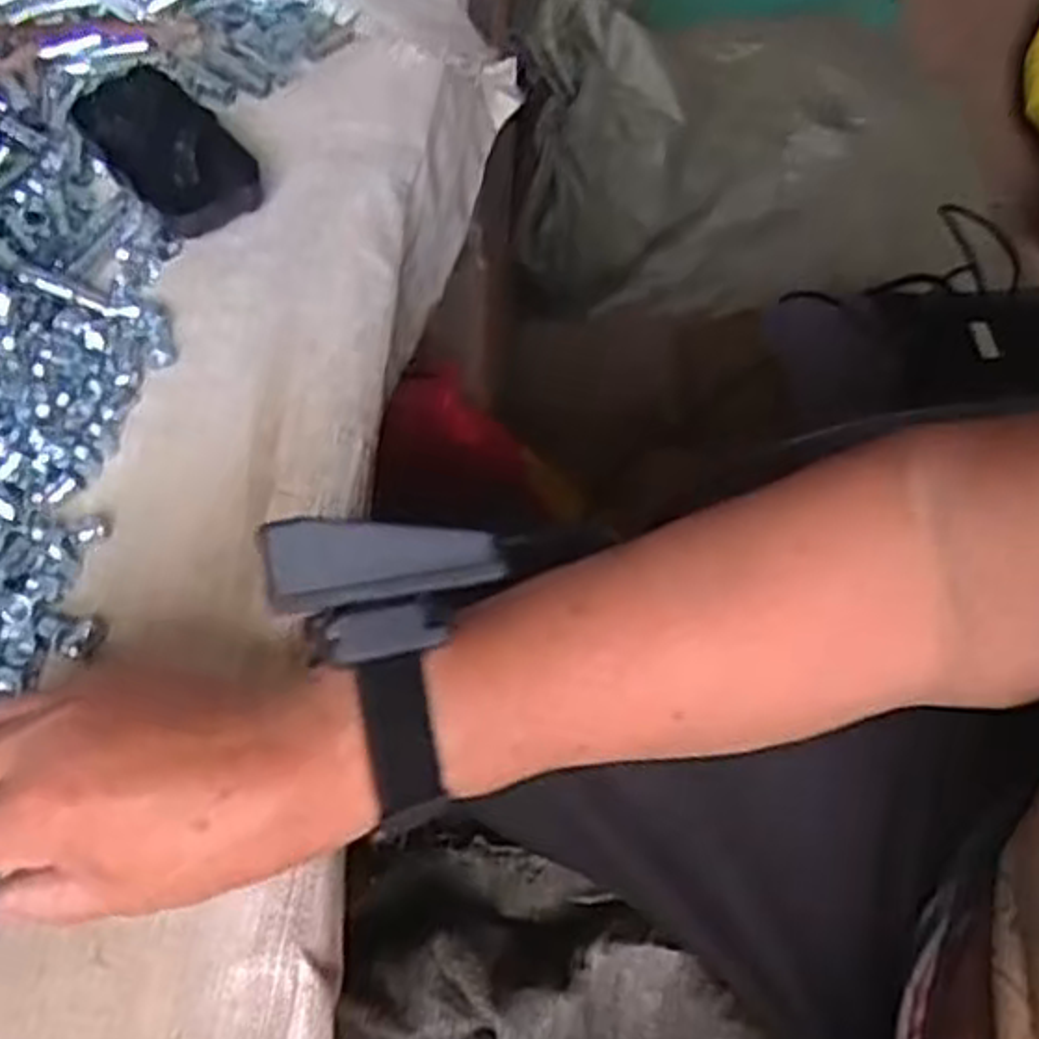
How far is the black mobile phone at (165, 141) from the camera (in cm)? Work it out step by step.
Edge pixels: (101, 80), (232, 221)
True span parallel to the image plane ≈ 9.1 cm
Span in the image = sqrt((232 - 101)^2 + (221 - 80)^2) = 192 px
Focal length ≈ 1180 px
Distance = focal length * true span / span in the image = 1180 * 9.1 / 192 = 55.9 cm
